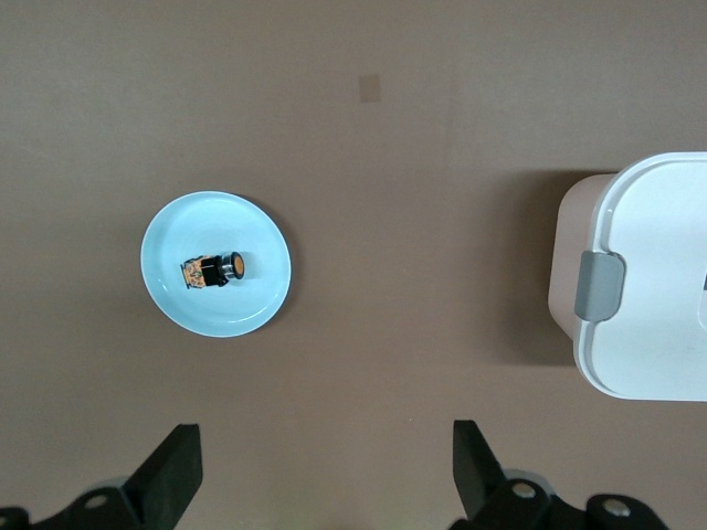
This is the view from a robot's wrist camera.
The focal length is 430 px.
Is 1000 mm more than the distance from the fingertips to the light blue plate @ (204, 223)? Format: JSON
Answer: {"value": true}
